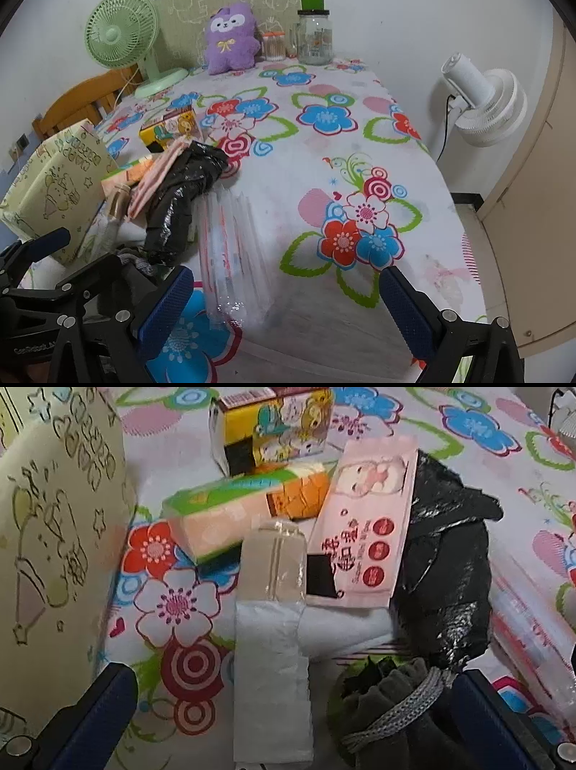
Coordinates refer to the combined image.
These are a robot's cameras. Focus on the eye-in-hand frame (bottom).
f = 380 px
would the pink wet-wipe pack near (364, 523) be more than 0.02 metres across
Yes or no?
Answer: yes
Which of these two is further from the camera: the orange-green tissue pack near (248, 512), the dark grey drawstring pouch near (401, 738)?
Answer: the orange-green tissue pack
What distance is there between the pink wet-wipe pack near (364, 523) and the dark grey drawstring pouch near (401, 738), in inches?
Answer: 3.3 inches
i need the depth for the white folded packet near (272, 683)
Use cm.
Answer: 12.2 centimetres
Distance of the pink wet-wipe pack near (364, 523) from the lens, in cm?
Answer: 15.2 centimetres
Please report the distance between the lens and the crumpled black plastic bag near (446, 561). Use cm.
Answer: 14.7 centimetres
